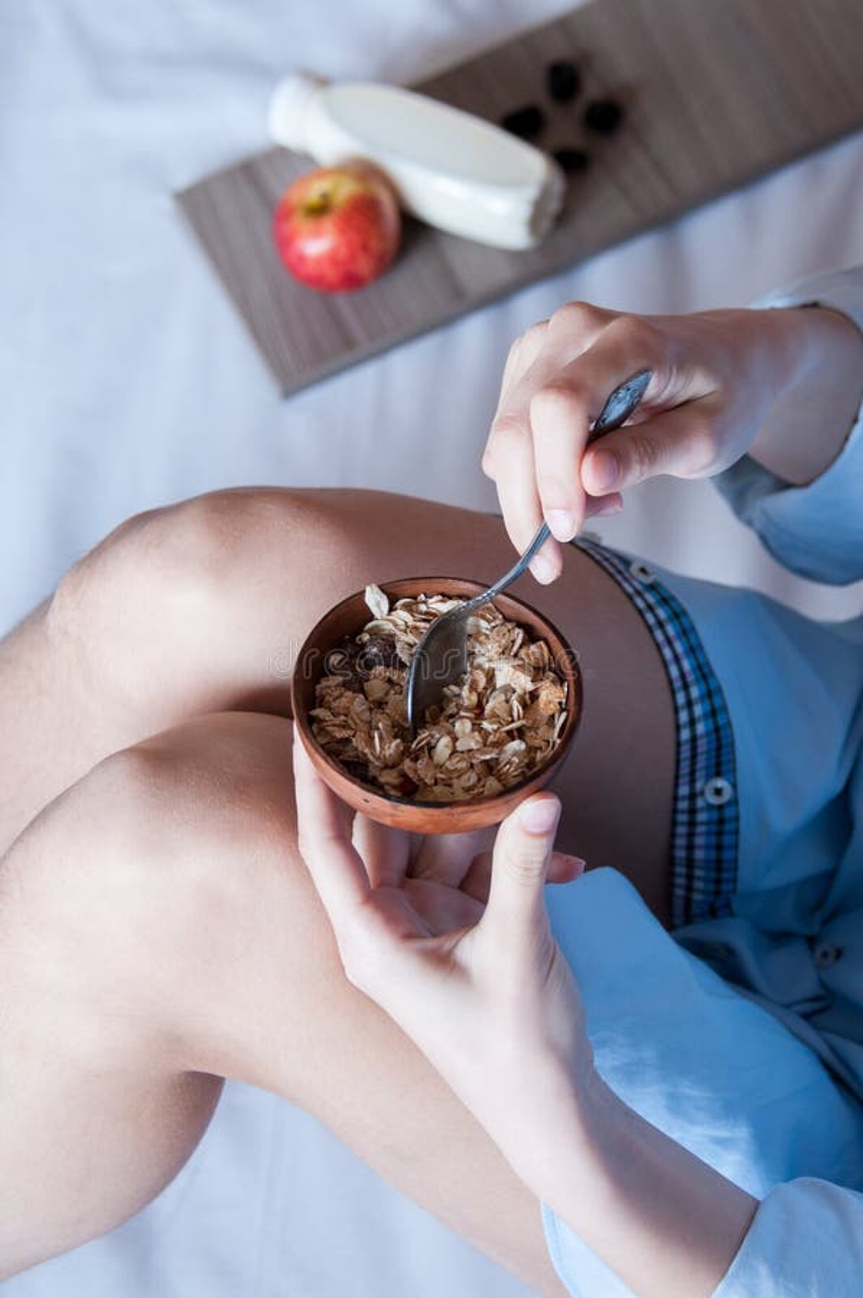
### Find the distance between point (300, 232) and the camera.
46.9 inches

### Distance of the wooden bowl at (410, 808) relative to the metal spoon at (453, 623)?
3.5 inches

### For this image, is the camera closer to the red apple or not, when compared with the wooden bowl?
no

